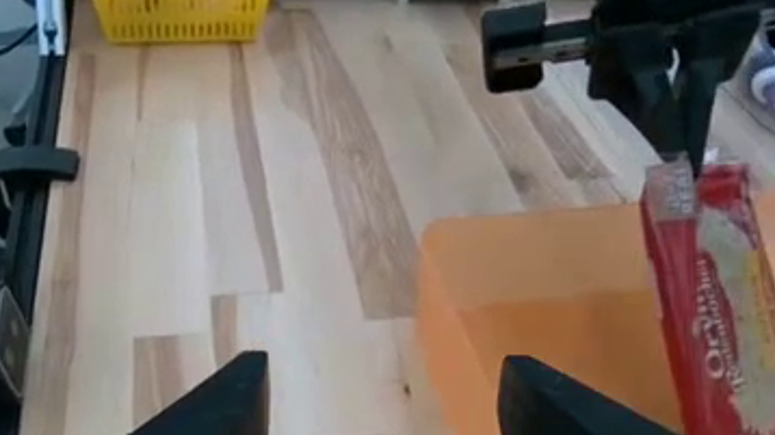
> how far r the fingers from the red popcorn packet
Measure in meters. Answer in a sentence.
Measured from the fingertips, the red popcorn packet is 0.297 metres away.
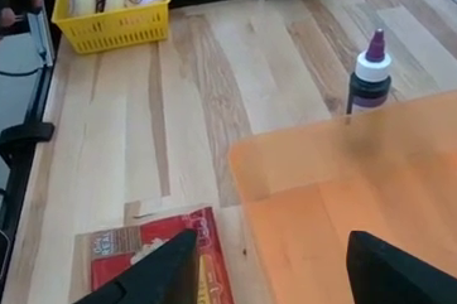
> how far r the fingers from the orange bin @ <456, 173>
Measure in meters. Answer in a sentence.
Measured from the fingertips, the orange bin @ <456, 173> is 0.327 metres away.
